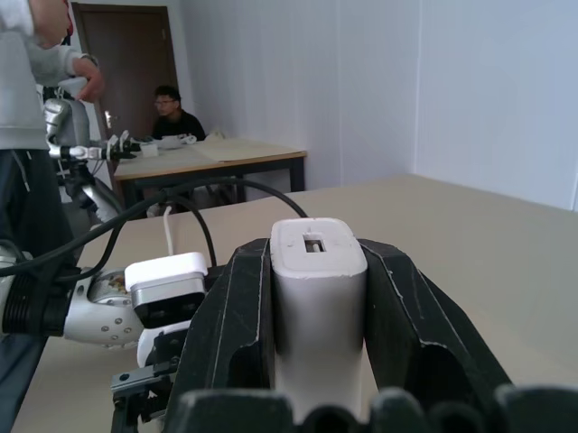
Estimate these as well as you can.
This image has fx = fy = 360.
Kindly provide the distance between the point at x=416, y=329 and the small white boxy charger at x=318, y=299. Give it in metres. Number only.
0.023
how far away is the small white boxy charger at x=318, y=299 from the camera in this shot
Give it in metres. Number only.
0.077
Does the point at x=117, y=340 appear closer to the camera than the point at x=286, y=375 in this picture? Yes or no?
no
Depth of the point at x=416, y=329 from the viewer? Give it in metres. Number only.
0.060
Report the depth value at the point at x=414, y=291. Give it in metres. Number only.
0.066
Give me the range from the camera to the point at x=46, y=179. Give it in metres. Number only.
0.920
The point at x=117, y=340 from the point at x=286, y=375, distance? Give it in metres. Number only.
0.247
